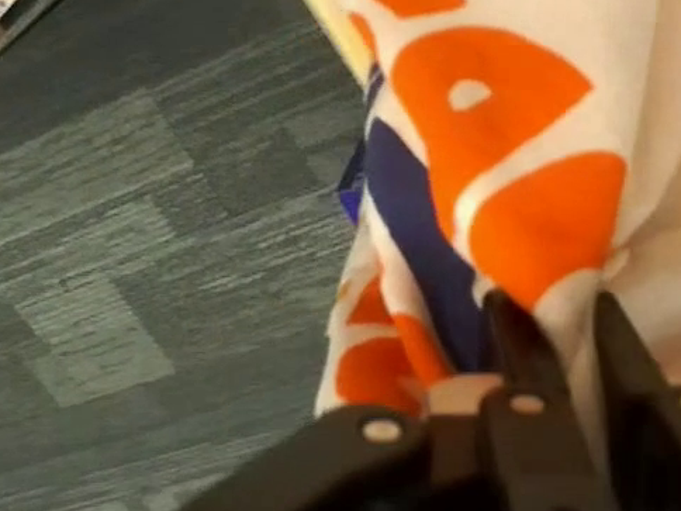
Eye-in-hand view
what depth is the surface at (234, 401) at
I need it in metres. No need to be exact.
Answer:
1.9m.
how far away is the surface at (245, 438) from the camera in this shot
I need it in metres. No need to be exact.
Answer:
2.0m.
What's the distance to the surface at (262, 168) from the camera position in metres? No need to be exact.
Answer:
1.6m.
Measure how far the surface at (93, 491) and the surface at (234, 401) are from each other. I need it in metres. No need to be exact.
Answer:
0.5m.
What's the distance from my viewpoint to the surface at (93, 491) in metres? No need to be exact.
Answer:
2.2m.
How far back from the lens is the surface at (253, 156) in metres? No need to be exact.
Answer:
1.6m.
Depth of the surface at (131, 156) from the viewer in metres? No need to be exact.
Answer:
1.6m.
